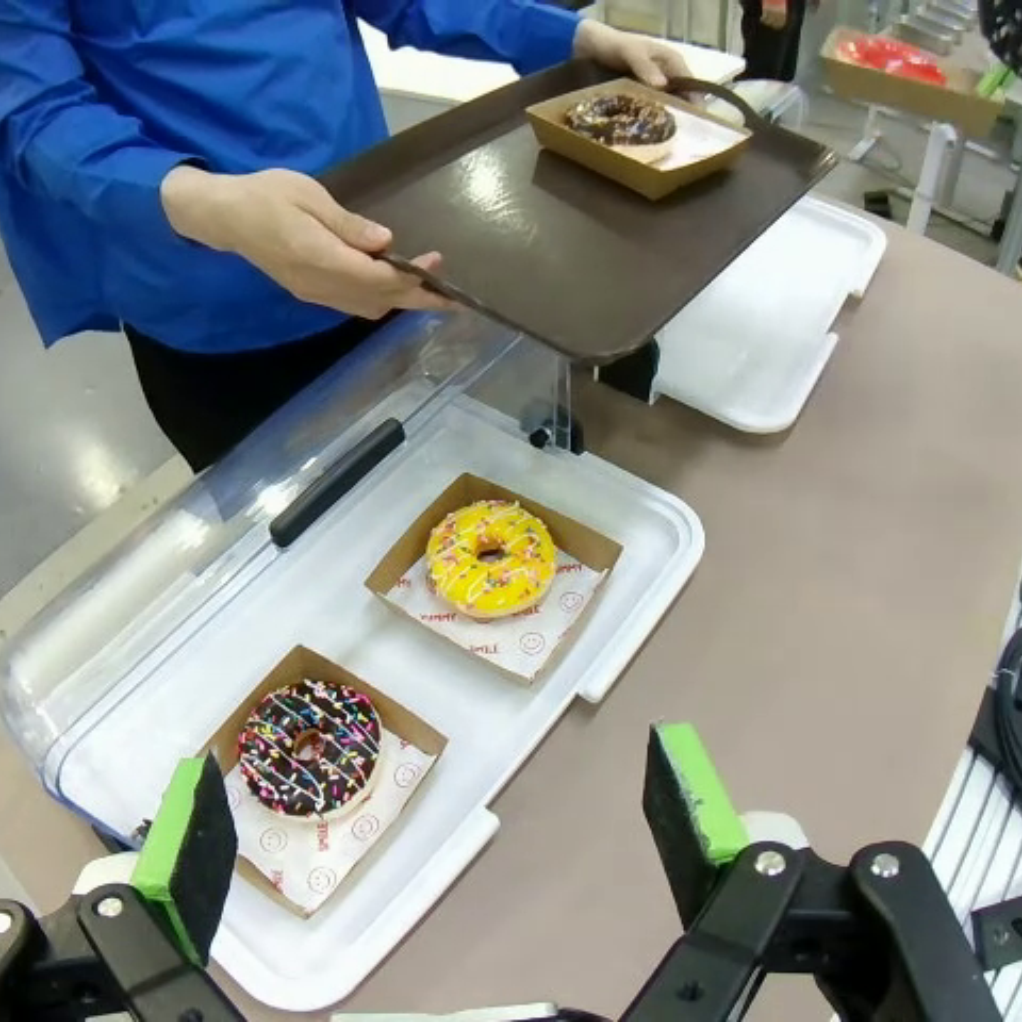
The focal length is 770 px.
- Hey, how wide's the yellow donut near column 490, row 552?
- 9.0 centimetres
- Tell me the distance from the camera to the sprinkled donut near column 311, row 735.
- 46.6 centimetres
